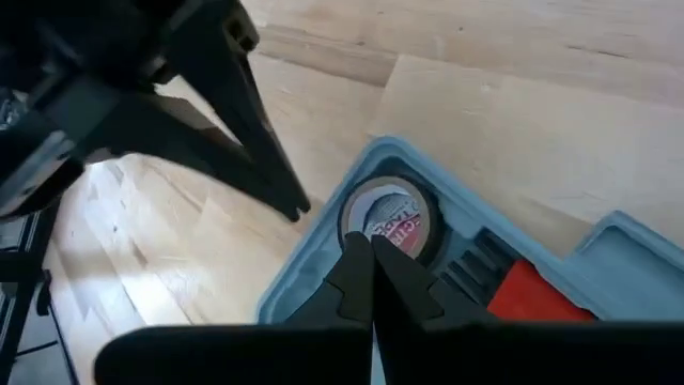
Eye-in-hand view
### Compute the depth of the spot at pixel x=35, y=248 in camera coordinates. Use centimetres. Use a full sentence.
Relative to the camera, the spot at pixel x=35, y=248 sits at a depth of 51.8 centimetres.

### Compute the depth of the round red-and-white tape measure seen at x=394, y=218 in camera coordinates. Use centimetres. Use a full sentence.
Relative to the camera, the round red-and-white tape measure seen at x=394, y=218 sits at a depth of 13.9 centimetres.

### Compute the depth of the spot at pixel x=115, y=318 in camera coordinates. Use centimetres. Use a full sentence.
Relative to the camera, the spot at pixel x=115, y=318 sits at a depth of 34.4 centimetres.

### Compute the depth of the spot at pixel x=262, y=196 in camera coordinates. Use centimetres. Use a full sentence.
Relative to the camera, the spot at pixel x=262, y=196 sits at a depth of 13.1 centimetres.

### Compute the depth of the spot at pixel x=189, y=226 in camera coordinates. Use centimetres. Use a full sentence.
Relative to the camera, the spot at pixel x=189, y=226 sits at a depth of 28.2 centimetres.

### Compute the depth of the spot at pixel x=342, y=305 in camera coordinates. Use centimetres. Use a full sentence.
Relative to the camera, the spot at pixel x=342, y=305 sits at a depth of 6.4 centimetres.

